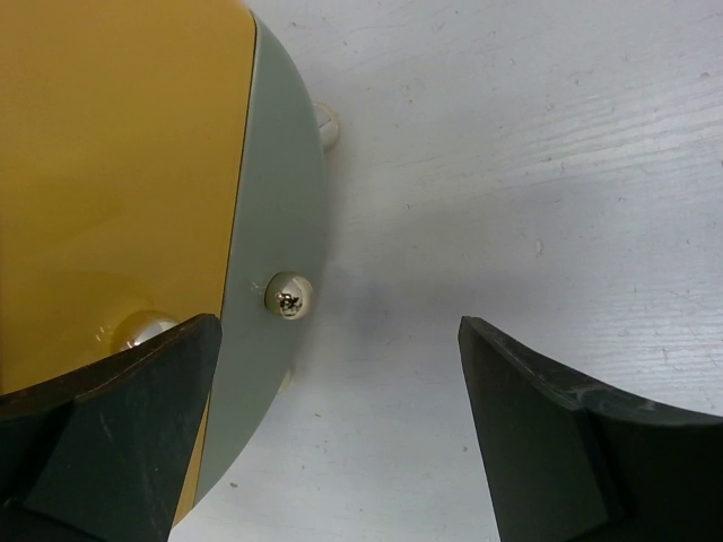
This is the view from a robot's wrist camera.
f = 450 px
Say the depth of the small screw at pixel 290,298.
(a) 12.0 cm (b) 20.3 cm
b
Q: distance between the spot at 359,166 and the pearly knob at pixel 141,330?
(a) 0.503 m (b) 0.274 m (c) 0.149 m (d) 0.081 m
c
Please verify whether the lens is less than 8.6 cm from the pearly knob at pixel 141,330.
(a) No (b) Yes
a
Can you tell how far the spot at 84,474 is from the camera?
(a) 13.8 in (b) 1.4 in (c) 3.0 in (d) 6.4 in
c
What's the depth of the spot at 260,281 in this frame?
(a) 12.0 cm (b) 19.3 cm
b
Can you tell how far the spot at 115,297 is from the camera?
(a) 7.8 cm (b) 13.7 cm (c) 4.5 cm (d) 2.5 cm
b
